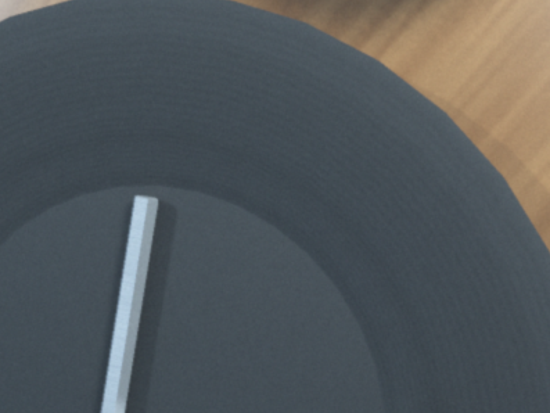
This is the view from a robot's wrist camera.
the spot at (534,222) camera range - 6.6 in
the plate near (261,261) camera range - 7.0 in
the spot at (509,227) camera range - 6.0 in
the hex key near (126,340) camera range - 7.1 in
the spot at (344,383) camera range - 6.9 in
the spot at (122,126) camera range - 7.1 in
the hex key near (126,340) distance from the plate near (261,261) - 1.8 in
